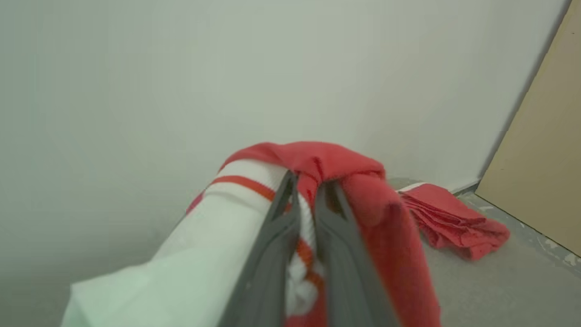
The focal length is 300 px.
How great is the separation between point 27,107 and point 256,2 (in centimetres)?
31.8

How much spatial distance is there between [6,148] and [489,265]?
66.9 centimetres

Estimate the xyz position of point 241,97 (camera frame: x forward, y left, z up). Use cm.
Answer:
(47.4, 7.7, 10.7)

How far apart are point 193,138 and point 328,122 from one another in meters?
0.280

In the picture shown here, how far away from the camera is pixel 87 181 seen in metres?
0.388

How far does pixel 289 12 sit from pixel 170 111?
0.800ft

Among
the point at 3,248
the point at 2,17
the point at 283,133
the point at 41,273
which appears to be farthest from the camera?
the point at 283,133

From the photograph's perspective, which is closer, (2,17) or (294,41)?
(2,17)

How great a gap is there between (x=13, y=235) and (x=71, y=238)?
6.3 cm

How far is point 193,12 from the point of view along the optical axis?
388 mm

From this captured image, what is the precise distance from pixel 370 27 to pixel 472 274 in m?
0.480

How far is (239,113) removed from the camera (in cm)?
48.2

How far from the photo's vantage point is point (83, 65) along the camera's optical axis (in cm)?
34.2

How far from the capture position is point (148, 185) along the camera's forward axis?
0.438 metres

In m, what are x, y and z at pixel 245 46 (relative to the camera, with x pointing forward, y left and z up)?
(0.447, 0.066, 0.179)

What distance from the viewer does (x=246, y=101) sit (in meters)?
0.482

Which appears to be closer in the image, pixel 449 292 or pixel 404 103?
pixel 449 292

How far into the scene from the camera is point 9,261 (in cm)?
36.6

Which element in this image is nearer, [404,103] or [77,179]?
[77,179]

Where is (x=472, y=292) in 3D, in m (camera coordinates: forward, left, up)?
(0.376, -0.250, -0.176)

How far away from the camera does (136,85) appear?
14.98 inches

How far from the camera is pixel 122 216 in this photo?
0.432 meters

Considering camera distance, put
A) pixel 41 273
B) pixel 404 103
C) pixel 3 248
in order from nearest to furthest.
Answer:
1. pixel 3 248
2. pixel 41 273
3. pixel 404 103
